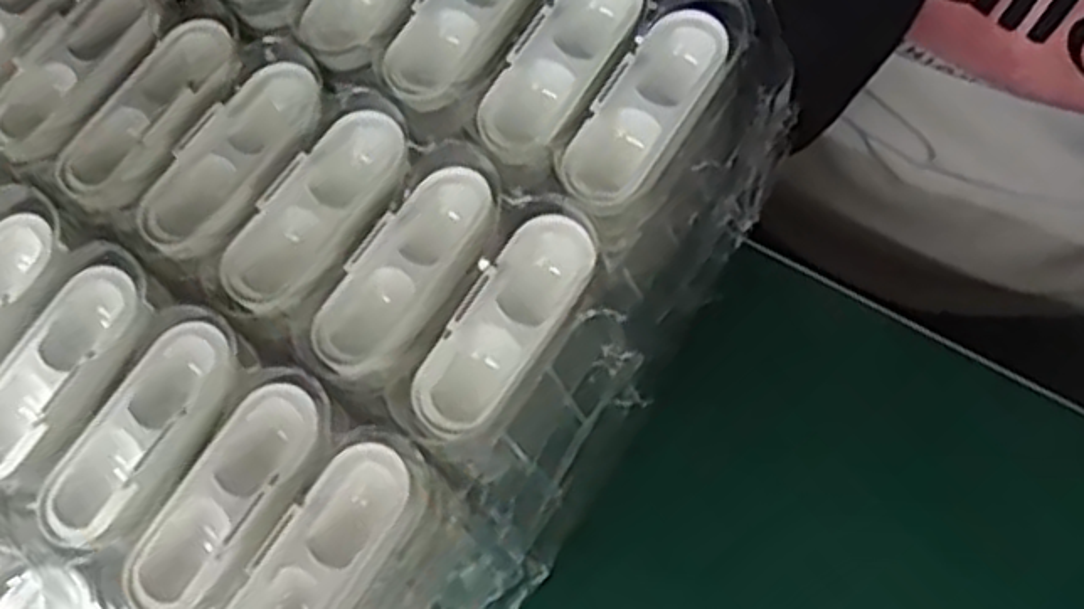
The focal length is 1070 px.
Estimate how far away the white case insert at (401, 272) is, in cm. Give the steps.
Edges: (482, 174), (328, 367)
Physical span ≈ 6.8 cm
Apparent span = √((482 - 328)² + (367 - 174)²) = 247 px
Depth = focal length × physical span / apparent span = 1070 × 6.8 / 247 = 29.5 cm
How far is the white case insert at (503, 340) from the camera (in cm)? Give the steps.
Edges: (577, 221), (430, 430)
Physical span ≈ 6.7 cm
Apparent span = √((577 - 430)² + (430 - 221)²) = 256 px
Depth = focal length × physical span / apparent span = 1070 × 6.7 / 256 = 28.0 cm
